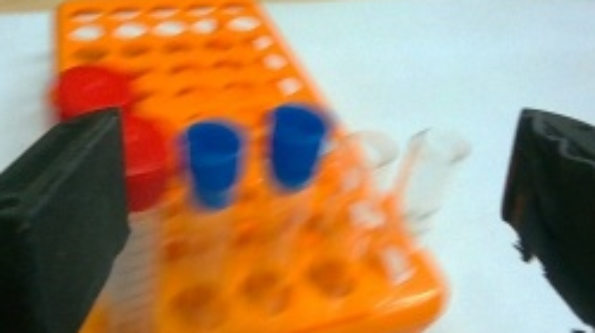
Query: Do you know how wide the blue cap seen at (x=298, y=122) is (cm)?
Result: 1.2 cm.
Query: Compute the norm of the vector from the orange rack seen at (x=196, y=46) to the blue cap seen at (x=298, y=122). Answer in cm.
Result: 17.0 cm.
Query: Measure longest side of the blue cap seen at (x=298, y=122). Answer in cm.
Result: 2.2 cm.
